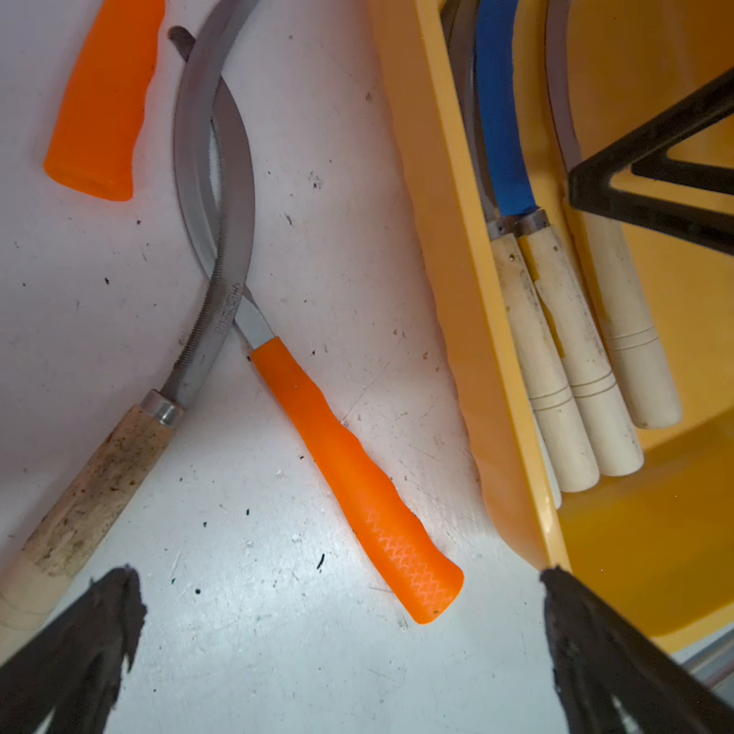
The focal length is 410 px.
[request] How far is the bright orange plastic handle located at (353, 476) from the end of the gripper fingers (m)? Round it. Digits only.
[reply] 0.10
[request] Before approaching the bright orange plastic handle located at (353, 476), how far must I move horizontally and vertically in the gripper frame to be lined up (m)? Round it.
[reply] 0.01 to the right / 0.04 down
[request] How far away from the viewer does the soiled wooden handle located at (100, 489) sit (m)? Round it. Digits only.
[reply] 0.16
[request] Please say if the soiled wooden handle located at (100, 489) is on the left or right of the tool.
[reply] left
